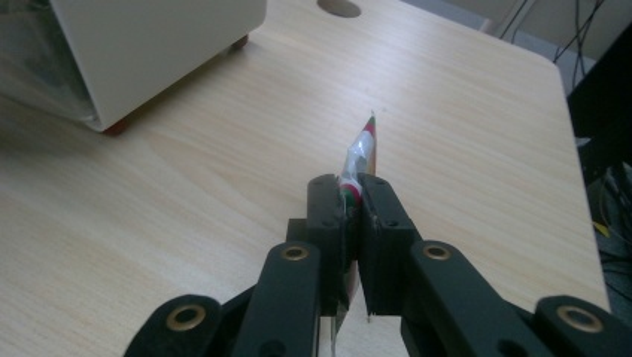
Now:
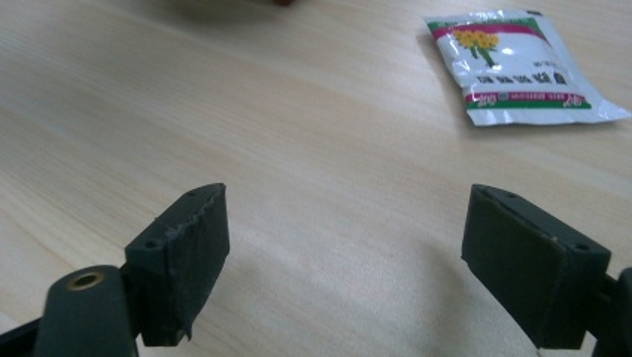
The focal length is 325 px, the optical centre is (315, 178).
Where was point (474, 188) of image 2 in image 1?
on the gripper
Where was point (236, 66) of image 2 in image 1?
[19, 217]
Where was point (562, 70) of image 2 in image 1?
hidden
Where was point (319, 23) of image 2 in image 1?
[144, 162]
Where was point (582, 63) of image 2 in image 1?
hidden
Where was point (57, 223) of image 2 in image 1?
out of view
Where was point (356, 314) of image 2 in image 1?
out of view
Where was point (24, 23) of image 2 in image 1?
out of view
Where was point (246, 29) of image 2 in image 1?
[54, 163]
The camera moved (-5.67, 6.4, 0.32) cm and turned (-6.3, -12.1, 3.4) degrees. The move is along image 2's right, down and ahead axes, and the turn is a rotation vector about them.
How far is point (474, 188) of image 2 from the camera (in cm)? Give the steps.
In image 1: it moves with the camera, so can't triangulate
Depth ≈ 8.7 cm
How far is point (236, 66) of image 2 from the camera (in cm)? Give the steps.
In image 1: (19, 217)
Lens distortion: small
Corrected for the turn = (19, 217) rotated by (6.3, 12.1, -3.4) degrees = (129, 191)
Parallax in y = 191 − 66 = 125 px
Pixels from centre = 191 − 178 = 13 px
Depth = (focal length × move down − pixels from centre × move ahead) / parallax = (325 × 6.4 − 13 × 0.32) / 125 = (2080 − 4.16) / 125 = 2075.84 / 125 = 16.6 cm
